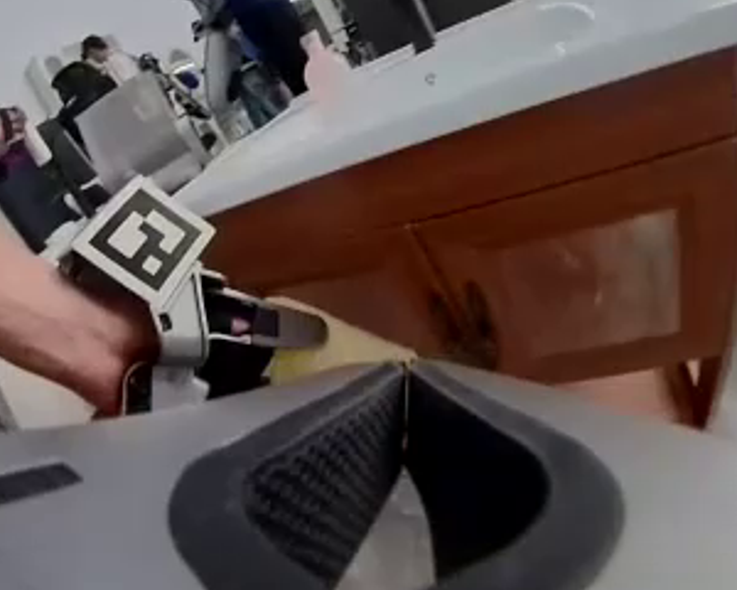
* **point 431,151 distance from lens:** 26 cm
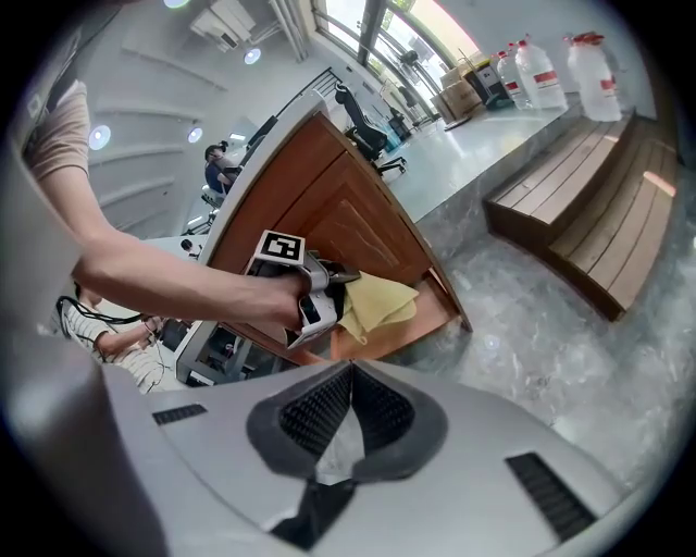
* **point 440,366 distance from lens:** 53 cm
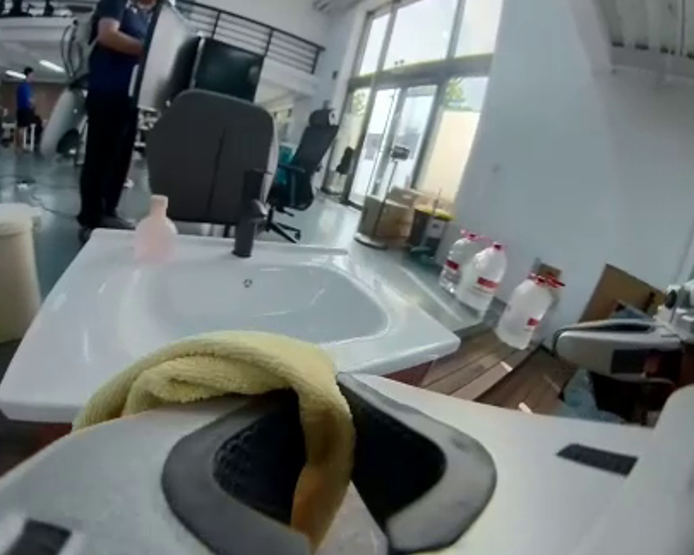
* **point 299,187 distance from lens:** 175 cm
